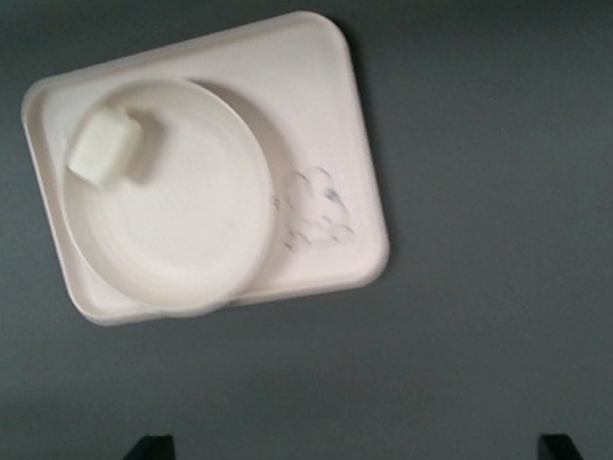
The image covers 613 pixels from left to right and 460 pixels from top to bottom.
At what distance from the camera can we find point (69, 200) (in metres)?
0.576

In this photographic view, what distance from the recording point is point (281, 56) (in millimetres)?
505

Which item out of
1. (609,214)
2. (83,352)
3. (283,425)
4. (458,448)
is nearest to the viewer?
(609,214)

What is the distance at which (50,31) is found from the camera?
568 mm

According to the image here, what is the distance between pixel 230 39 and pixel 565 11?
263 mm

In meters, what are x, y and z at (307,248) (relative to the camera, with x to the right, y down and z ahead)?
(0.002, 0.015, 0.521)

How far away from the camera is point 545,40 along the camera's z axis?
441 mm

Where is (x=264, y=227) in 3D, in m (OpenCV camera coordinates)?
(-0.034, -0.002, 0.527)

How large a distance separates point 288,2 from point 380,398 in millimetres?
335

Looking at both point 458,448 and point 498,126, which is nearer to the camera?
point 498,126

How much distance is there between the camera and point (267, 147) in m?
0.521

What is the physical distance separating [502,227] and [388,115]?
0.412ft

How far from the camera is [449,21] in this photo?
46.0 cm

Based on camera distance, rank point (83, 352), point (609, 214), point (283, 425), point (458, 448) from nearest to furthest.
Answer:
1. point (609, 214)
2. point (458, 448)
3. point (283, 425)
4. point (83, 352)

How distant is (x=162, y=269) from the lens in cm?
56.7

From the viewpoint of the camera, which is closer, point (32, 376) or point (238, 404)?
point (238, 404)

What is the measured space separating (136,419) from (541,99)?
18.24 inches

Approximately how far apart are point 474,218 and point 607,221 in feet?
0.330

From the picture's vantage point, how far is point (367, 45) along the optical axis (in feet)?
1.584

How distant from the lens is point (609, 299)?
454mm

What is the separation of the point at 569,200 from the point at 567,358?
0.127 metres

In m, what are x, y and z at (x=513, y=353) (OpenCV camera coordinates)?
(0.167, 0.100, 0.483)
